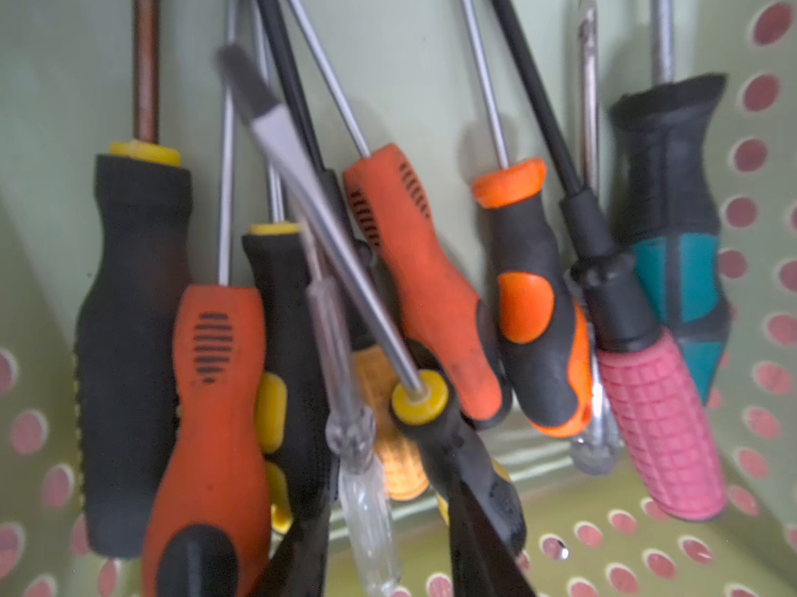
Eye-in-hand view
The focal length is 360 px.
how much do we translate the arm in the plane perpendicular to the gripper's axis to target the pale green perforated plastic bin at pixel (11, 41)
=> left 3.2 in, up 3.9 in
how far the orange-and-black-handled screwdriver at pixel (451, 333) from gripper fingers
=> ~1.7 in
How far in front of the tool tip does the pale green perforated plastic bin sit along the tool axis, ignoring sideways offset?
=> ~1.3 in
